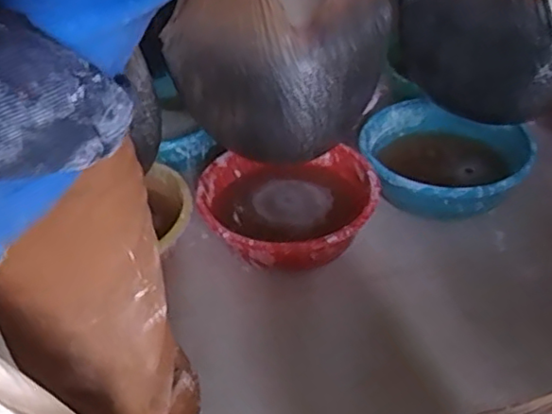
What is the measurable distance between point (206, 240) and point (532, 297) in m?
0.734

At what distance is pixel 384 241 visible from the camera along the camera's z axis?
148.5 centimetres

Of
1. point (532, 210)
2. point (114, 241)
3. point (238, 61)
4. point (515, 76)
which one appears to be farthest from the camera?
point (532, 210)

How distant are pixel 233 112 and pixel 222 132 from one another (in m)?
0.081

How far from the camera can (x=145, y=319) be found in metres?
0.565

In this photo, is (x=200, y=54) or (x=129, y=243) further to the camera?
(x=200, y=54)

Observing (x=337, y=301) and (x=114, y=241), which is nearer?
(x=114, y=241)

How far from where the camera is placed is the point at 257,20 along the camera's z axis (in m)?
0.985

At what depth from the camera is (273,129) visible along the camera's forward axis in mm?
1067

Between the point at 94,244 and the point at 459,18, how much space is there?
3.103 ft

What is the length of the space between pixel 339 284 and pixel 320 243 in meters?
0.164

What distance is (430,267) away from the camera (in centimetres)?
144.5

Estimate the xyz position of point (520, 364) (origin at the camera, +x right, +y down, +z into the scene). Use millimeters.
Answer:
(484, 312, 1246)

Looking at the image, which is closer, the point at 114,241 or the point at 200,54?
the point at 114,241

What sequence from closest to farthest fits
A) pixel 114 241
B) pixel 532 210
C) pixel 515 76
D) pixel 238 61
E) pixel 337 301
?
1. pixel 114 241
2. pixel 238 61
3. pixel 515 76
4. pixel 337 301
5. pixel 532 210

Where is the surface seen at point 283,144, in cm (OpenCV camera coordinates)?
(1.2, -11.0, 109.0)

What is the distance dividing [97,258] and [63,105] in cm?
24.9

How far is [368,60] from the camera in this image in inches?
45.08

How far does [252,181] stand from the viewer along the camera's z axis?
151.7 centimetres

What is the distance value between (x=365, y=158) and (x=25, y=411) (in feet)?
3.954

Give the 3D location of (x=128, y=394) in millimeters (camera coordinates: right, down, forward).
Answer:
(-138, 175, 583)

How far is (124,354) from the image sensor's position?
564 millimetres

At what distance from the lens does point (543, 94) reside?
120.1cm
